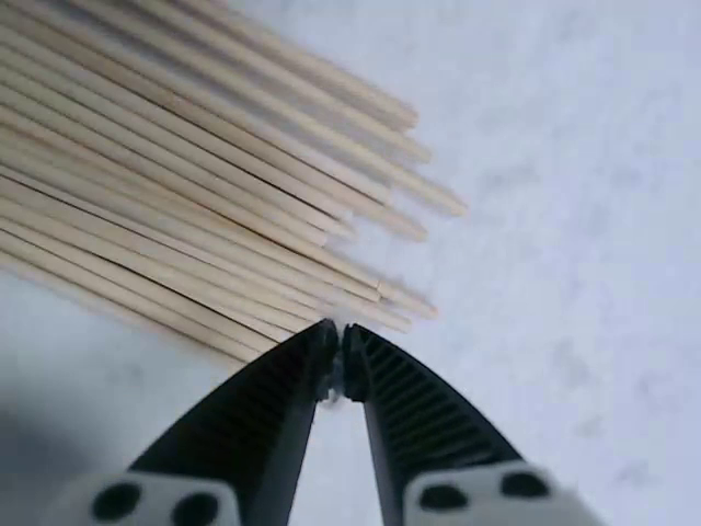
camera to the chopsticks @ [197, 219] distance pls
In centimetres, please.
Around 17.0 centimetres.
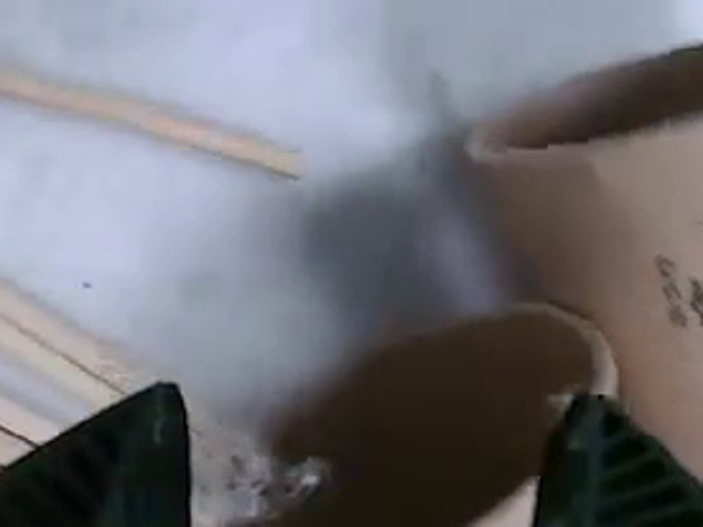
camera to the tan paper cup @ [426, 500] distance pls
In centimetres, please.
Around 23.4 centimetres.
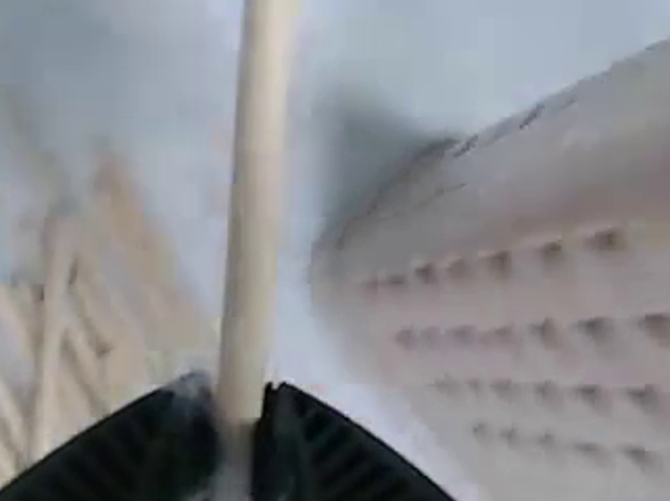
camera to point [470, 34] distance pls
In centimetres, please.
Around 29.1 centimetres.
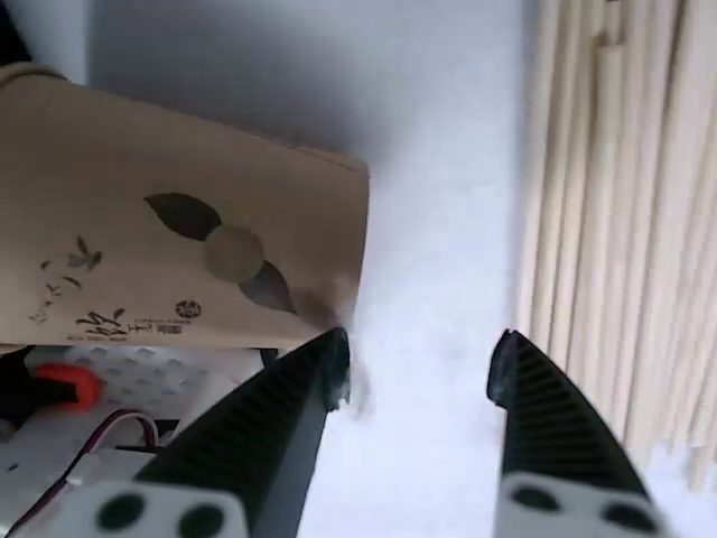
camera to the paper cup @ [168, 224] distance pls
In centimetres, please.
Around 11.2 centimetres.
